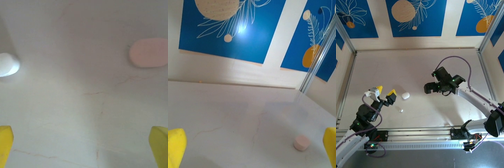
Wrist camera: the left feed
how far away is the pink case located at column 152, row 52 from the camera in this shot
No need to be exact. Write numbers in words. twenty centimetres
Find which of the point at column 15, row 68 and the point at column 154, row 25 lies farther from the camera. the point at column 15, row 68
closer one? the point at column 118, row 162 / the point at column 17, row 146 the point at column 118, row 162
For the point at column 148, row 134 and the point at column 28, row 61, which is farther from the camera? the point at column 28, row 61
How far away does the point at column 106, row 49 sit from the point where this was shot? No need to be exact. Write numbers in words. twenty-three centimetres
